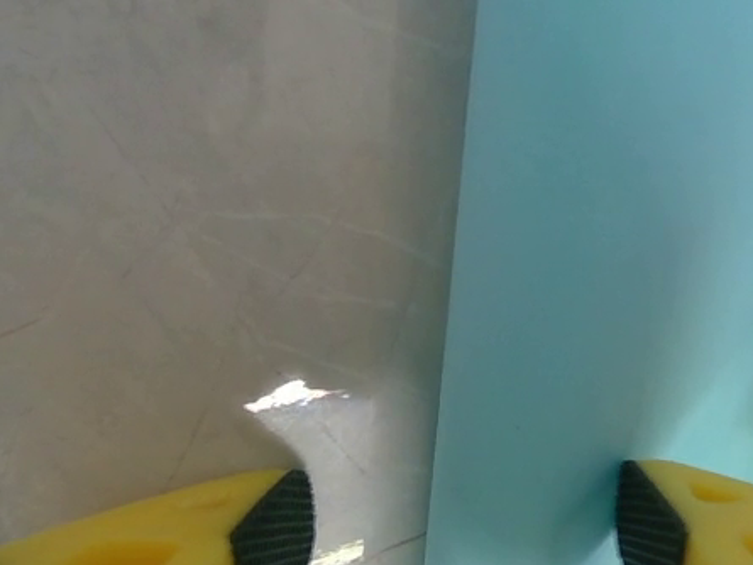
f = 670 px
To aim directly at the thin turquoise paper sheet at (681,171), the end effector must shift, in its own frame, up.
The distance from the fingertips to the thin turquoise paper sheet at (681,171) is 55 mm.
